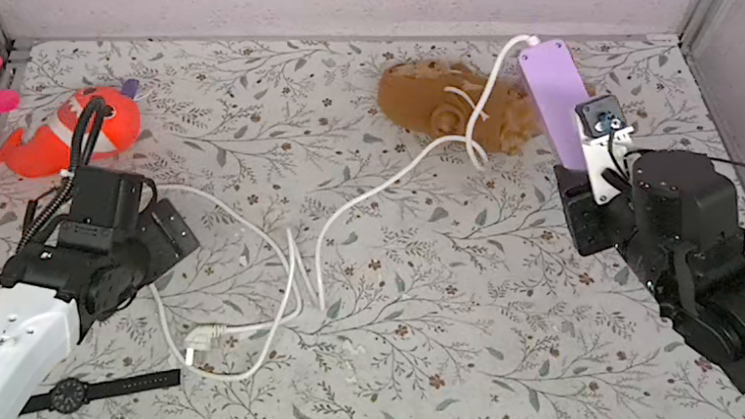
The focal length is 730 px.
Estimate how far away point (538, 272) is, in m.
0.972
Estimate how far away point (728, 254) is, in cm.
53.4
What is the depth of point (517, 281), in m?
0.963
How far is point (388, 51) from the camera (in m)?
1.229
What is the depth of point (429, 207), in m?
1.037
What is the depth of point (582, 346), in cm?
90.5
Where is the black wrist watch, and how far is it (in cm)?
(70, 394), 86.1 cm
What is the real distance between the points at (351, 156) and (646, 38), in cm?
58.6
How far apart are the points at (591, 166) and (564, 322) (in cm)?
36.4
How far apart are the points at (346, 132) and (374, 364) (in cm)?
36.5
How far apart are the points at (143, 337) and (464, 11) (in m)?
0.740
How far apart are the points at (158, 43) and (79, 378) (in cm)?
58.2
